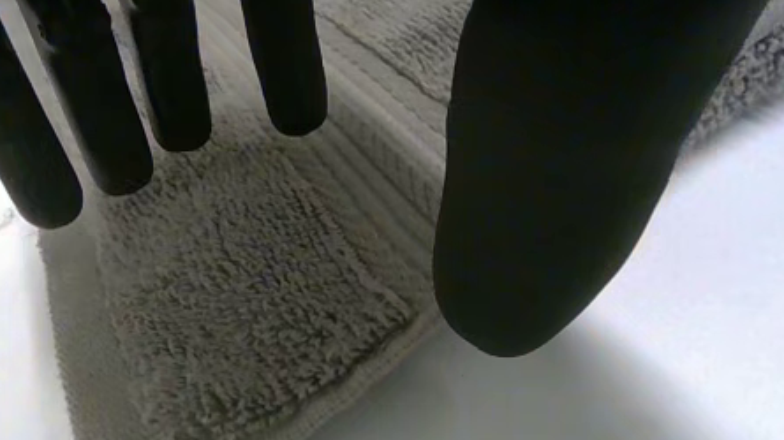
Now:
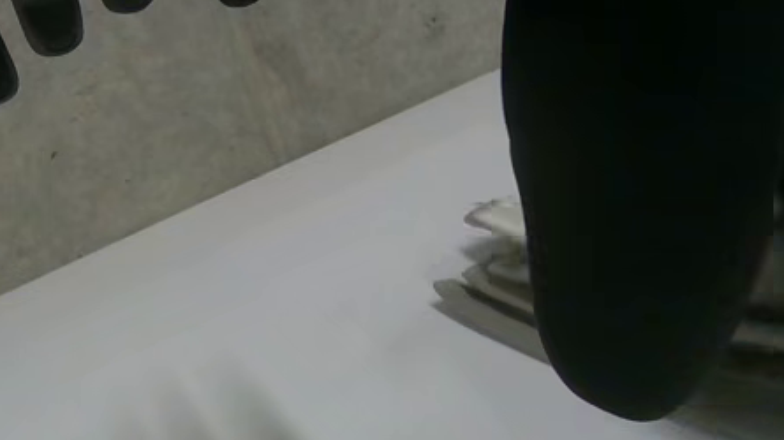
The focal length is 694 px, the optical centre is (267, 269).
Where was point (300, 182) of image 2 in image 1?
out of view
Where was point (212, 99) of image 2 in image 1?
out of view
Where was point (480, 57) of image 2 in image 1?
out of view
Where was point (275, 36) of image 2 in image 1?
out of view
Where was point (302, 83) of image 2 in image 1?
out of view
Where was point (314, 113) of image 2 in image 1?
out of view
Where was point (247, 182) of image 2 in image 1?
out of view
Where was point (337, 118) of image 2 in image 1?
out of view
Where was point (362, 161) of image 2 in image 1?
out of view
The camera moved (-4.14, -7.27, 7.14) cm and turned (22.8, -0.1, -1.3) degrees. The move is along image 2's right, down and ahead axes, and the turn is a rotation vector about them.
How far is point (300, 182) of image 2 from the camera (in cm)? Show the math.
Same point in image 1: out of view, so can't triangulate
Estimated depth: about 65.1 cm
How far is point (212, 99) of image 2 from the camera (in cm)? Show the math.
Same point in image 1: out of view, so can't triangulate
Estimated depth: about 67.8 cm
